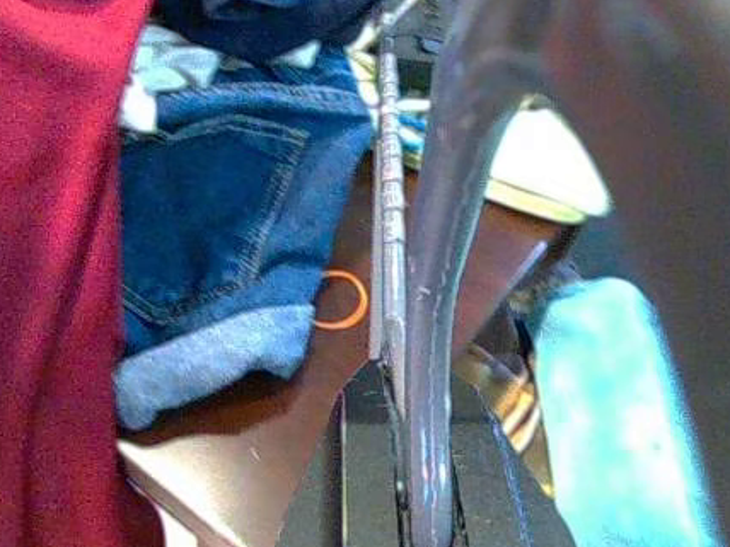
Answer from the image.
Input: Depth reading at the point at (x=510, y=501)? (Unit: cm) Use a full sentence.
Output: From where the picture was taken, the point at (x=510, y=501) is about 7.1 cm away.
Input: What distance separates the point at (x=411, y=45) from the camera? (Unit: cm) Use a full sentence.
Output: Looking through the camera, the point at (x=411, y=45) is about 46.7 cm away.
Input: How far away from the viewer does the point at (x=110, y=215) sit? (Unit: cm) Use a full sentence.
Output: The photo places the point at (x=110, y=215) at a depth of 27.3 cm.
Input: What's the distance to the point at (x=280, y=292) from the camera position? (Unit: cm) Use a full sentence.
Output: In this image, the depth of the point at (x=280, y=292) is roughly 34.1 cm.
